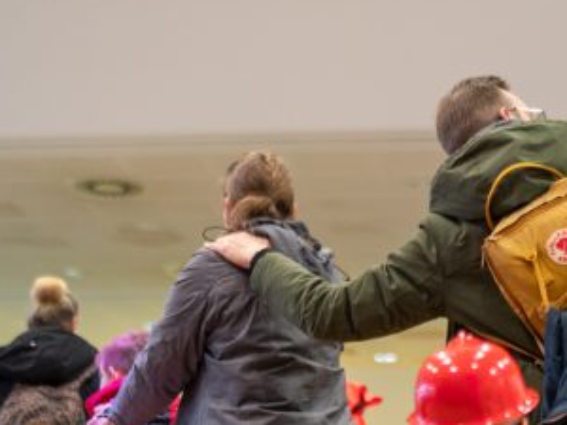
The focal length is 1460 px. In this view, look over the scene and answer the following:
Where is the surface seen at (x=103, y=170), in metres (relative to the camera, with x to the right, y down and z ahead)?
(-1.06, -0.24, 8.79)

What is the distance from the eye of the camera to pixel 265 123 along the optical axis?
25.6 ft

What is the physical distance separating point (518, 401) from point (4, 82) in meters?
6.49

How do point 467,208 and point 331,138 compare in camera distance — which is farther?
point 331,138

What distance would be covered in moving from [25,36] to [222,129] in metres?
1.20

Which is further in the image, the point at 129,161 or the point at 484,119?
the point at 129,161

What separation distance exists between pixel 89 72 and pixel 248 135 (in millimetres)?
930

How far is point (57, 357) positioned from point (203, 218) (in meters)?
6.09

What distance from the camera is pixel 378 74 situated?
776 cm

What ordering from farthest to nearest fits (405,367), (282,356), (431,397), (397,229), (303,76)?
(405,367), (397,229), (303,76), (282,356), (431,397)

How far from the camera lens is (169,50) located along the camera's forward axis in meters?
7.96

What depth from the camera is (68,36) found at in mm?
8040

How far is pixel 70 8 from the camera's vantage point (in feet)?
26.6

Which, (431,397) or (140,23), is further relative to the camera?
(140,23)

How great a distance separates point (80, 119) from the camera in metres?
7.95

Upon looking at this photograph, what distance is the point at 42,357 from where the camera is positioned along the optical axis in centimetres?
397

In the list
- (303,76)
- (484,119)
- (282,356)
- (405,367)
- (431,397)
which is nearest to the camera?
(431,397)

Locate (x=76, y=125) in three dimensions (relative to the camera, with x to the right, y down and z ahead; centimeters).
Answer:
(-110, -46, 795)

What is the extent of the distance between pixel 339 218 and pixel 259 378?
282 inches

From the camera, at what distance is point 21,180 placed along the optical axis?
9042mm

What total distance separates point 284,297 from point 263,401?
0.50m

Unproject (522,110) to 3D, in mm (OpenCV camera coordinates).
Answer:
(385, -165, 2350)

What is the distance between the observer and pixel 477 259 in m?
2.17
